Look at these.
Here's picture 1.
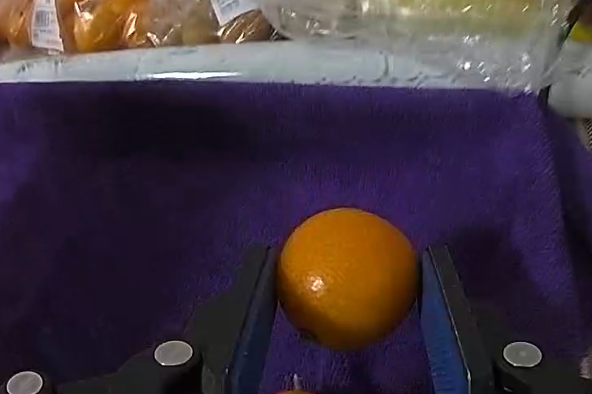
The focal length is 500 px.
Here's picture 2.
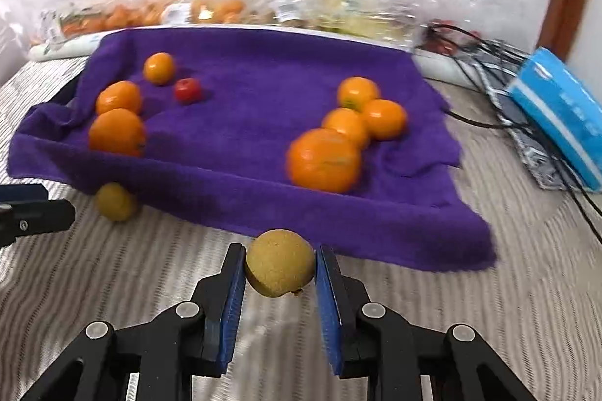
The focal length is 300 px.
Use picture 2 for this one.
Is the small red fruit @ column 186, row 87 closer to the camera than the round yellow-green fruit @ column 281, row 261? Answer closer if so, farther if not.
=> Farther
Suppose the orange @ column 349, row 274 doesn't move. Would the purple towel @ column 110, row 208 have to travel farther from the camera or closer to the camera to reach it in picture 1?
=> Closer
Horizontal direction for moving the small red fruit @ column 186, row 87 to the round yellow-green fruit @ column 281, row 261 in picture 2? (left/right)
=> Right
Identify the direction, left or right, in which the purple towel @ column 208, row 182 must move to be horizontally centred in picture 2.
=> Right
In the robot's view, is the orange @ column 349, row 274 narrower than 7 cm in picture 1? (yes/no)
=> Yes
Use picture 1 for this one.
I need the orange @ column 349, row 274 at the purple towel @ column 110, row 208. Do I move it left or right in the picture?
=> Left
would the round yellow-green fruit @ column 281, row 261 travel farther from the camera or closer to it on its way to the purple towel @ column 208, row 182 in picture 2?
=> Farther
